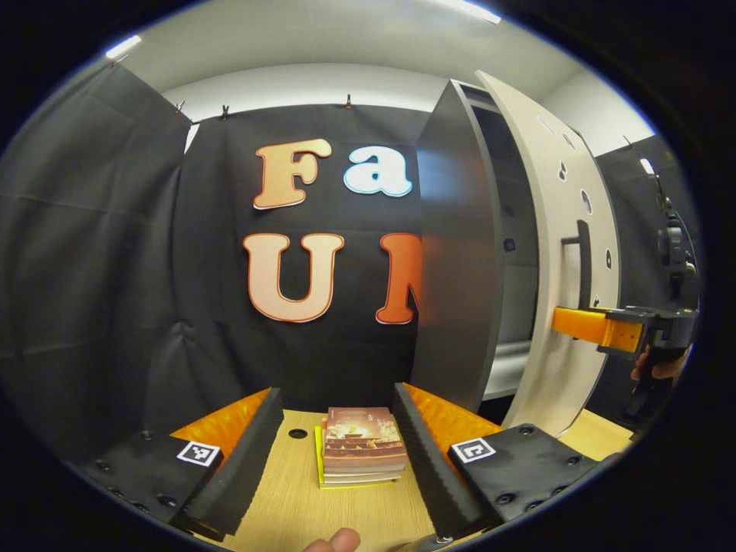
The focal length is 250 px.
What's the 3D distance the spot at x=433, y=221 to the spot at x=422, y=366, in centimeters? Answer: 39.7 centimetres.
What's the camera's distance to the spot at x=514, y=363, in centimeters? Answer: 43.0 centimetres.
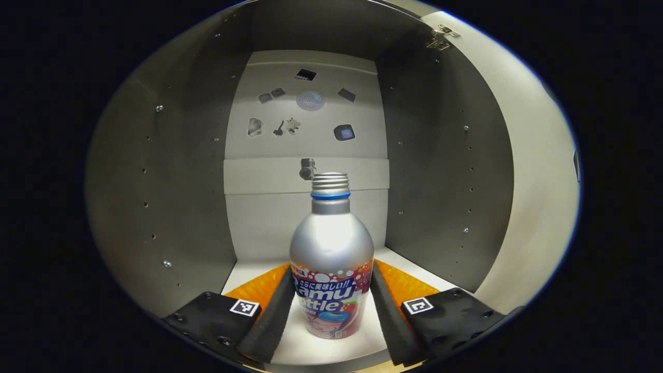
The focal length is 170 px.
What's the 3D distance the spot at x=265, y=185 to the spot at x=427, y=209, in centimeters? Answer: 30.2 centimetres.
What's the camera's distance to the spot at x=278, y=188, in centimeters? Answer: 30.7 centimetres.
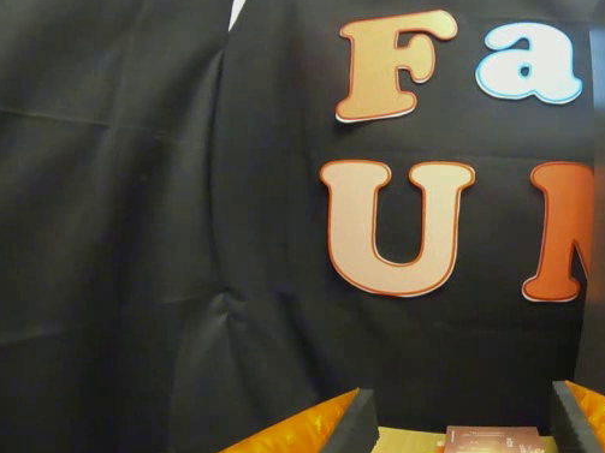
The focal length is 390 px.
What's the 3D distance the spot at x=200, y=138 to the spot at x=464, y=362, in centimeters? Answer: 80.4 centimetres.
What's the camera's distance to the spot at x=200, y=138, in centimeters? Answer: 86.3 centimetres.
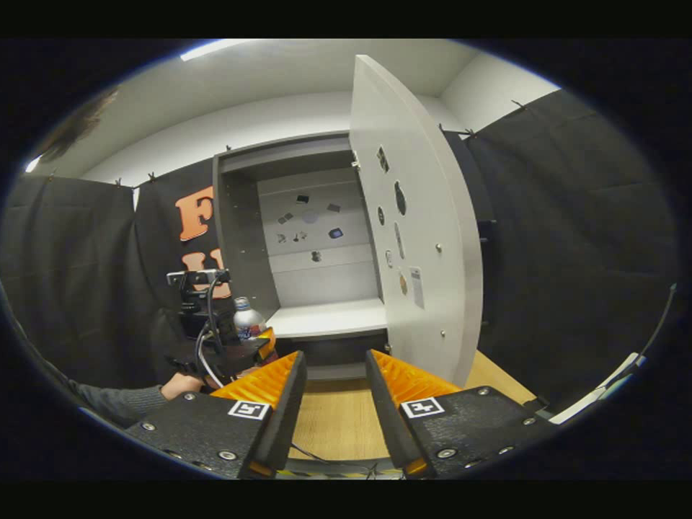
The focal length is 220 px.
What's the 3D distance the spot at x=266, y=252 to the spot at x=305, y=252, in centimeters? Answer: 16.1 centimetres.
What's the camera's distance to the spot at x=254, y=267, in centimeters? Answer: 69.0 centimetres.
